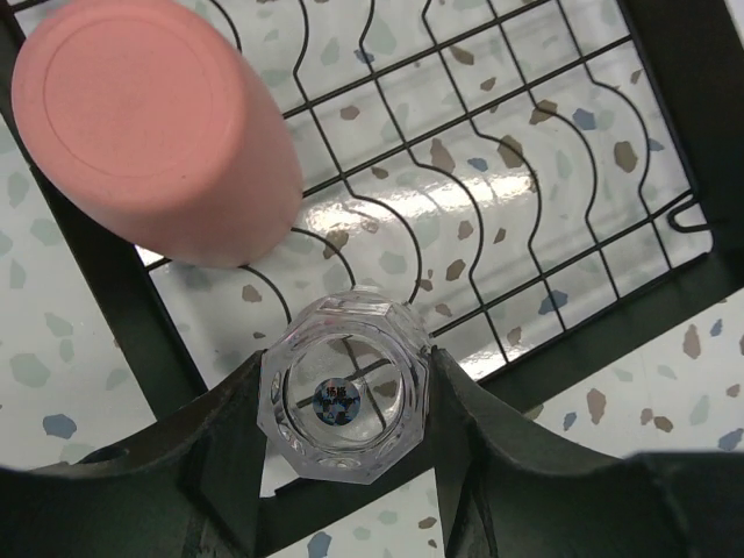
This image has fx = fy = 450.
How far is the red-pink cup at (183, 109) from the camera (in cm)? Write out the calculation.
Physical size ≈ 5.4 cm
Endpoints: (83, 210), (239, 54)
Apparent size = √((239 − 83)² + (210 − 54)²) = 221 px
Depth = focal length × physical size / apparent size = 450 × 5.4 / 221 = 11.0 cm
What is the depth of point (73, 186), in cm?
10.4
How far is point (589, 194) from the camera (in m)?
0.261
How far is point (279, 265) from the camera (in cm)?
23.8
